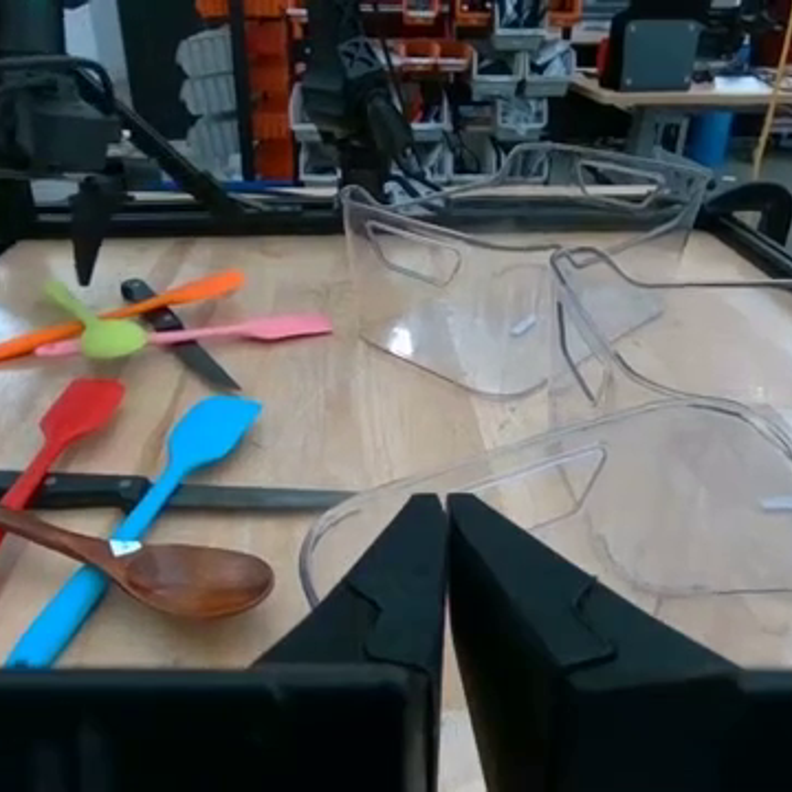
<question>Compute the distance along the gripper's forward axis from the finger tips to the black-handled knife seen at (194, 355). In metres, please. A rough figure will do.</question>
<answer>approximately 0.38 m</answer>
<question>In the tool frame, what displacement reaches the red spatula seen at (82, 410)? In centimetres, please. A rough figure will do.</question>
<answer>left 18 cm, then down 10 cm, then forward 29 cm</answer>
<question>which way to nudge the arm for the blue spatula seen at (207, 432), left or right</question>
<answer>left</answer>
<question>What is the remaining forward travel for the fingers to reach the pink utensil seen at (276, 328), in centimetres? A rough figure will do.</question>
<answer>approximately 42 cm</answer>
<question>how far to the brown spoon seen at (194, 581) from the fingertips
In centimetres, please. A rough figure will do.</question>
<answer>approximately 21 cm</answer>
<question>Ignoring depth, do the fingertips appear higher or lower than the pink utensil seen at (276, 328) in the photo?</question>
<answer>lower</answer>
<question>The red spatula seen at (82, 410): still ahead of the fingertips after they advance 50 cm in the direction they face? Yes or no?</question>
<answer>no</answer>
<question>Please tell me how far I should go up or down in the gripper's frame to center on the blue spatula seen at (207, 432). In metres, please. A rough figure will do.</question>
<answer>down 0.10 m</answer>
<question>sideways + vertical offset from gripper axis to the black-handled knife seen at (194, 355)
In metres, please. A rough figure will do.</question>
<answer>left 0.14 m, then down 0.09 m</answer>
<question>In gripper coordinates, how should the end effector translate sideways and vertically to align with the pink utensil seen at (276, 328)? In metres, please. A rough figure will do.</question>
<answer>left 0.08 m, then down 0.08 m</answer>
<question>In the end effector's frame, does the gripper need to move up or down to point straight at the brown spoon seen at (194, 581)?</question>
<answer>down</answer>
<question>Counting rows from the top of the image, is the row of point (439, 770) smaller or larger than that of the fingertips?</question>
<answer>larger</answer>
